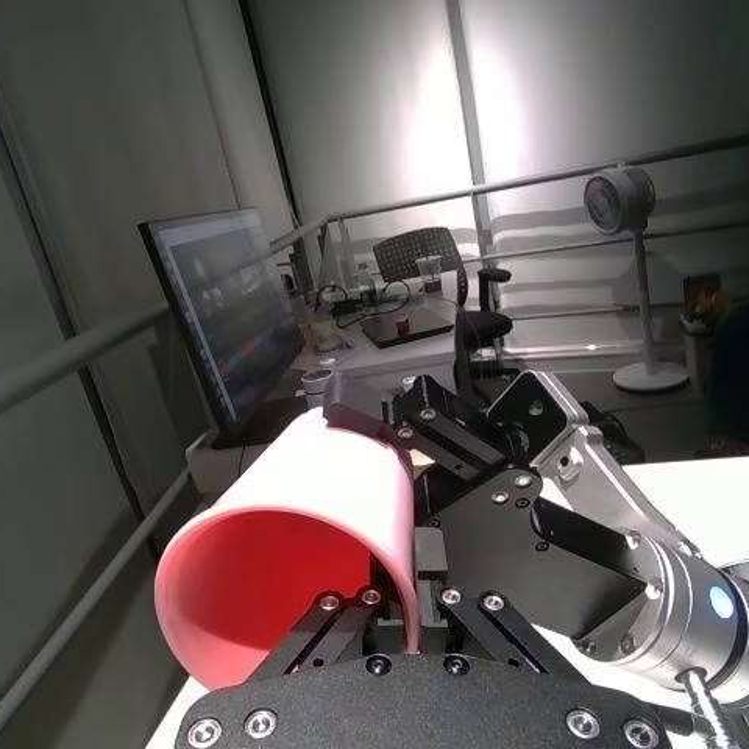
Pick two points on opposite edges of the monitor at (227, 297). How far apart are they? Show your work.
Actual span ≈ 36.0 cm
Edges: (196, 216), (266, 395)
Span in the image = √((266 − 196)² + (395 − 216)²) = 192 px
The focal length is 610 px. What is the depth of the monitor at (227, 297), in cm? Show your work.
Depth = focal length × actual span ÷ span in the image = 610 × 36.0 ÷ 192 = 114.4 cm
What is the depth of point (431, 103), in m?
2.961
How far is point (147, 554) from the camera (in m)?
1.426
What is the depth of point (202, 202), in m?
2.119
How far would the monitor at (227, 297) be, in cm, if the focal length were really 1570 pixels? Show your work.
Depth = focal length × actual span ÷ span in the image = 1570 × 36.0 ÷ 192 = 294.4 cm
